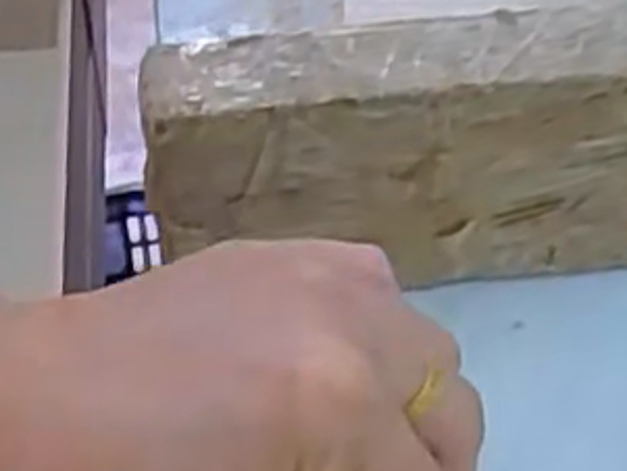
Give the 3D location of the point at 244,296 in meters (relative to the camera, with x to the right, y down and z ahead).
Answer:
(-0.015, 0.013, 0.292)

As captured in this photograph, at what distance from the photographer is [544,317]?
510mm

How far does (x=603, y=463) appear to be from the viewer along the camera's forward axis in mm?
472

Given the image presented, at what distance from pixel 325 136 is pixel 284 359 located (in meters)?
0.19

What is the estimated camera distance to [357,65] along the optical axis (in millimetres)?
456

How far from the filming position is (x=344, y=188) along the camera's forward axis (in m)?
0.48

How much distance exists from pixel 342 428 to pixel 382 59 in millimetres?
205

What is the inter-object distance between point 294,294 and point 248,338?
0.63 inches

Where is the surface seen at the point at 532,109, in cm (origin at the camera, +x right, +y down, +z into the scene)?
(7.5, -4.4, 45.8)

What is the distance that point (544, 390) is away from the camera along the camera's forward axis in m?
0.49

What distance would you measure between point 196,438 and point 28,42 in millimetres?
643

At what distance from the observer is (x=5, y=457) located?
282mm

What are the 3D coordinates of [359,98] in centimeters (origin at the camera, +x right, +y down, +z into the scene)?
(1.6, -4.6, 45.0)

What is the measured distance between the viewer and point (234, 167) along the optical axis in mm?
464

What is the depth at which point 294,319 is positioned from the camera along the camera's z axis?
0.28 m

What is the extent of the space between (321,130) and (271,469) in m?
0.20

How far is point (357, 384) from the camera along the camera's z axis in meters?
0.28
